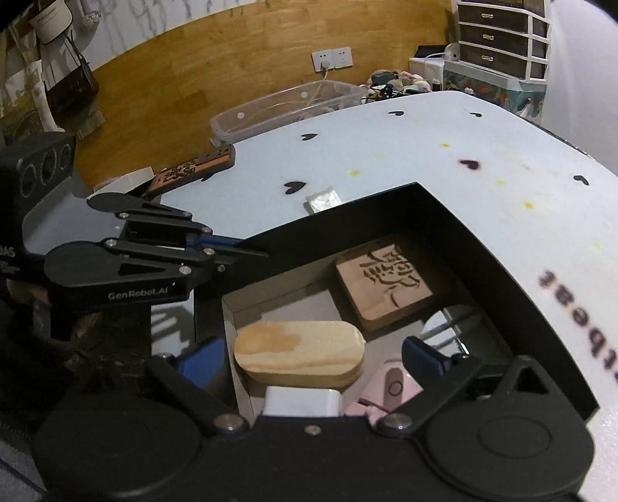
Input: Compare the depth of the black box at (480, 250) and the point at (194, 98). Which is farther?
Output: The point at (194, 98).
Input: Compare the depth of the point at (253, 350) and the point at (129, 72). Which is farther?
Output: The point at (129, 72).
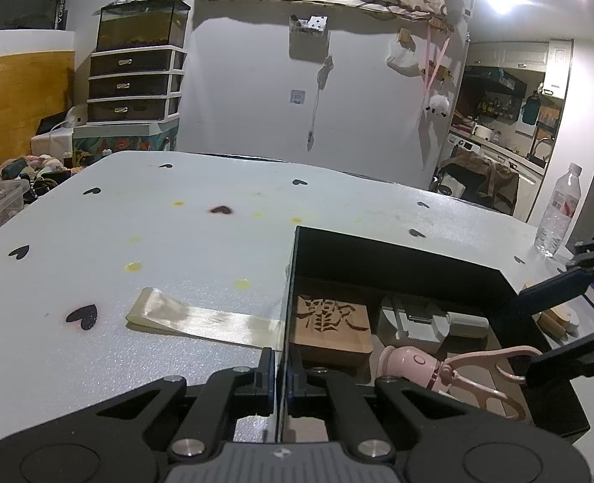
Input: Compare the depth of the point at (328, 184) and the black open box at (400, 249). Which is farther?
Output: The point at (328, 184).
Input: Compare the depth of the point at (413, 30) and the carved wooden block at (331, 323). Which is farther?
Output: The point at (413, 30).
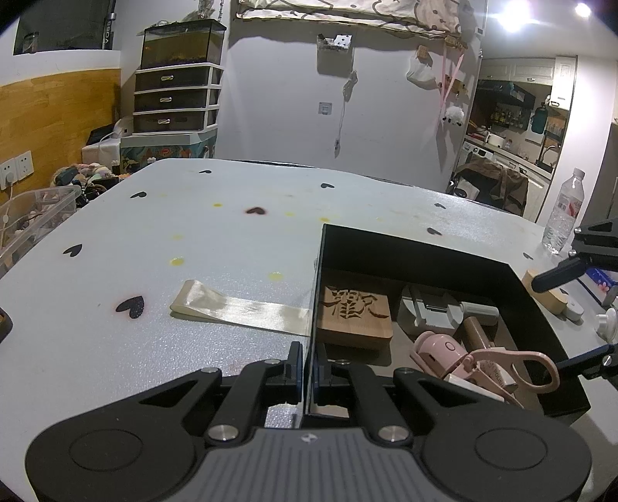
Input: Compare the depth of the white table at (154, 270) and the point at (94, 391). Which is farther?
Output: The white table at (154, 270).
Input: Compare the depth of the black box at (417, 250) and the point at (455, 158). Which is farther?
Output: The point at (455, 158).
